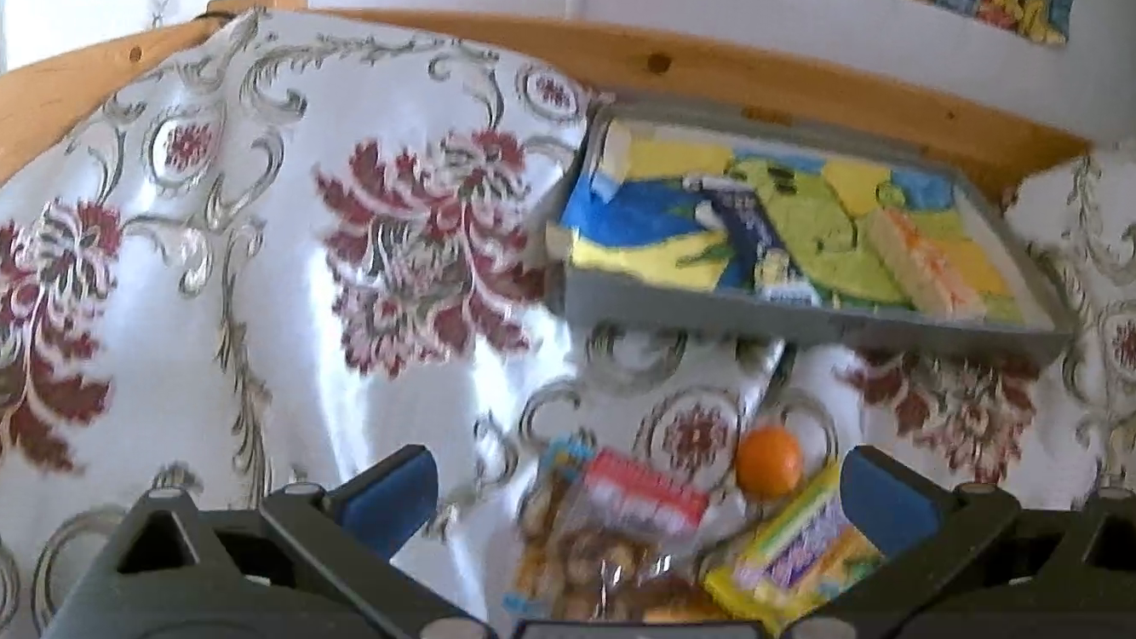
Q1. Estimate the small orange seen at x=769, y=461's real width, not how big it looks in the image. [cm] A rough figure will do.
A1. About 3cm

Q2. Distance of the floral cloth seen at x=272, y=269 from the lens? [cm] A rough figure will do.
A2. About 28cm

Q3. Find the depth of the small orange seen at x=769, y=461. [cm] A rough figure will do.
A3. About 29cm

